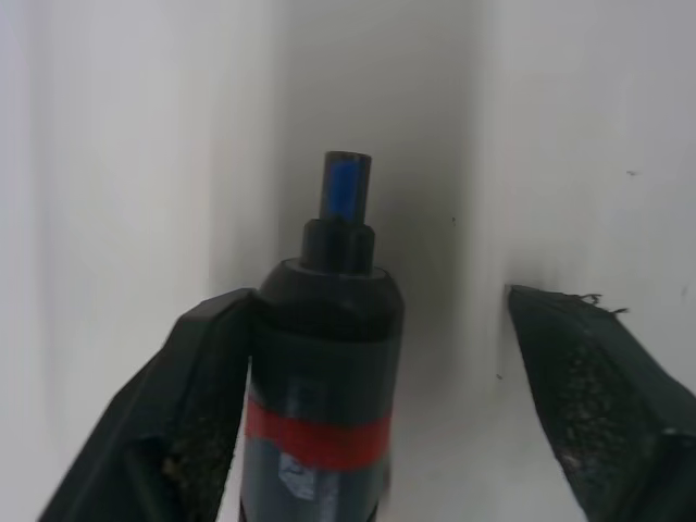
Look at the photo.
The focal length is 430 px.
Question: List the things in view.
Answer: dark cylindrical tool, two gripper fingers, pale surface

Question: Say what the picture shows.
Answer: A dark, pen-like cylindrical object with a red band and a narrow blue-marked tip lies on a pale surface between two dark gripper fingers.

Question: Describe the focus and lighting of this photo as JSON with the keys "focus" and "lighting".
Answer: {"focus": "slightly blurry", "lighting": "soft, with faint shadows"}

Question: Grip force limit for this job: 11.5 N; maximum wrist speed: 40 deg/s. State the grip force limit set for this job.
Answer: 11.5 N

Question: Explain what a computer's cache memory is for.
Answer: It keeps frequently used data close to the processor so it can be reached faster.

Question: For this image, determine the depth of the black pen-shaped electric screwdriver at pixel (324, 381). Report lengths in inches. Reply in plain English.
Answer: 3.2 inches, roughly.

